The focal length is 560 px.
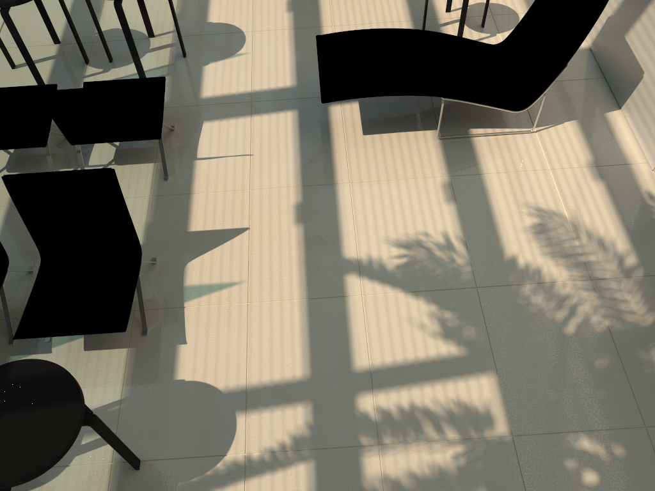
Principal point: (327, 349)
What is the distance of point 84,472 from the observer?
340 cm

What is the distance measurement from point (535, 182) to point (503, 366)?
1.75 meters

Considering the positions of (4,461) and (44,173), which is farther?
(44,173)

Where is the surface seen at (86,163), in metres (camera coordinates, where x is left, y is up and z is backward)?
(2.08, 1.59, -4.80)

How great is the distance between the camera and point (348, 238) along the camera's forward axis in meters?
4.27

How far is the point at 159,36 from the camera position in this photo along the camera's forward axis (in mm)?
5732

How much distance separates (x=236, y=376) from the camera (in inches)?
146

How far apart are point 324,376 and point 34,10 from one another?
5.54 metres

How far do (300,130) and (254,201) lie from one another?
0.92 meters

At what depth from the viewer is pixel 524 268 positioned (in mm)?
4067

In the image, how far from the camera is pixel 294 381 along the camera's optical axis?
367cm

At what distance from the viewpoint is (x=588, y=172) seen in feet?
14.9

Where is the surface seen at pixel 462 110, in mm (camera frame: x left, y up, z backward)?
(-1208, 2128, -4978)

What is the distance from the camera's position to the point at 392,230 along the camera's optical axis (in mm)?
4297

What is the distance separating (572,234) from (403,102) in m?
1.99

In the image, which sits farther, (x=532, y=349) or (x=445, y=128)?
(x=445, y=128)

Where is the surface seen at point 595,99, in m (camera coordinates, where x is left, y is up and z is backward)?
(-2.40, 2.24, -5.00)

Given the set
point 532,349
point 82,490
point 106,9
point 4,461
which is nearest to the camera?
point 4,461

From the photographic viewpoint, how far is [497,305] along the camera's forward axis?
391 centimetres

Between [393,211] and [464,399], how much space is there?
167 cm

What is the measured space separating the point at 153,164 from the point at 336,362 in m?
2.50

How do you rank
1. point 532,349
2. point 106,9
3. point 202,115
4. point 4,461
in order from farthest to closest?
1. point 106,9
2. point 202,115
3. point 532,349
4. point 4,461

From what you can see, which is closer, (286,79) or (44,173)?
(44,173)
